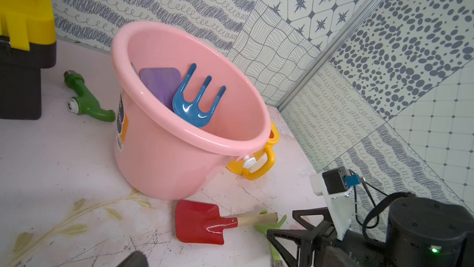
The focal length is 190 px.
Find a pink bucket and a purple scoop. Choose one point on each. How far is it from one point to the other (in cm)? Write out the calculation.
Pink bucket: at (171, 155), depth: about 21.7 cm
Purple scoop: at (161, 80), depth: about 30.4 cm
Gap across the image: about 12.0 cm
Depth gap = 30.4 - 21.7 = 8.7 cm
Straight-line distance = sqrt(gap across the image^2 + depth gap^2) = sqrt(12.0^2 + 8.7^2) = 14.8 cm
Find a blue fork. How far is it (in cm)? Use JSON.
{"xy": [187, 110], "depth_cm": 32.2}
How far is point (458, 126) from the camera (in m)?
0.500
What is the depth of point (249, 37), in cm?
58.7
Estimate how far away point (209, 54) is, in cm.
32.2
